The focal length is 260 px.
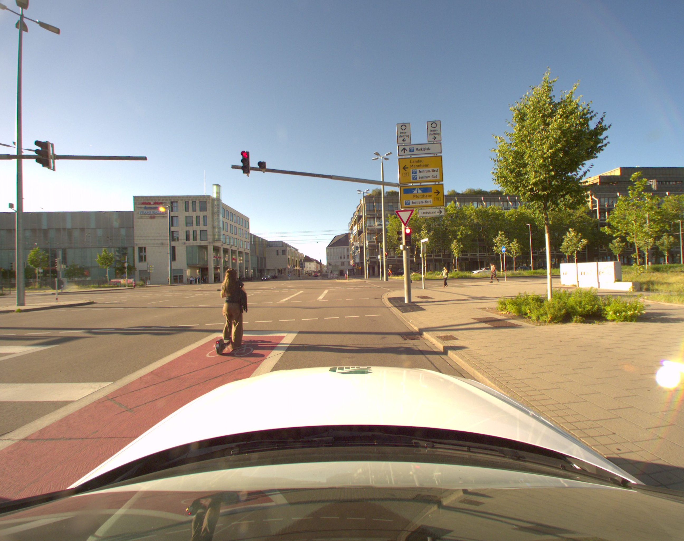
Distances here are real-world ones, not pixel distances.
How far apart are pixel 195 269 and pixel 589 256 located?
99.5 meters

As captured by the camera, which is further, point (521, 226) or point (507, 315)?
point (521, 226)

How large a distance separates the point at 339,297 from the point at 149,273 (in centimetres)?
6520

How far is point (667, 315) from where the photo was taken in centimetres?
604

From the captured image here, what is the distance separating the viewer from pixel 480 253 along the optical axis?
6817 cm

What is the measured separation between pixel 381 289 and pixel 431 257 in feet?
172

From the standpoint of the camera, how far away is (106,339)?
592cm

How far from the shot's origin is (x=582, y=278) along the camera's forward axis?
1496cm

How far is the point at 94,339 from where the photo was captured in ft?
19.0

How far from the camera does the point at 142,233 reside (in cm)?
6040

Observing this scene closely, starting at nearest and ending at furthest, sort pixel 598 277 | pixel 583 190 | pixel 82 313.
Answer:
pixel 583 190 < pixel 82 313 < pixel 598 277

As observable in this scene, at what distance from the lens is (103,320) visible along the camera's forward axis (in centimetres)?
834

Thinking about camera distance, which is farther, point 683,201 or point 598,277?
point 683,201

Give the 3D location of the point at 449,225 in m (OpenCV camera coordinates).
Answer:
(23.29, -9.60, 57.98)

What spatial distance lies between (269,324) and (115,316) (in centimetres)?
634

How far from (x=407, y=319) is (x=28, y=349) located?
340 inches

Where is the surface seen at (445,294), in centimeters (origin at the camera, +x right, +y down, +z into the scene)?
(519, 135, 1352)

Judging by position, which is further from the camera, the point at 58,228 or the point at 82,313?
the point at 58,228

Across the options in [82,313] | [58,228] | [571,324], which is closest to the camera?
[571,324]

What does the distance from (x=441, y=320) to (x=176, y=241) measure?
6939 centimetres

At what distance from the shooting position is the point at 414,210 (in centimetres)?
1128

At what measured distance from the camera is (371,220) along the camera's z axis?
6724cm

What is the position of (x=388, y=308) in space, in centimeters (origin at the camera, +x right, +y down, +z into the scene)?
(161, 150, 980)
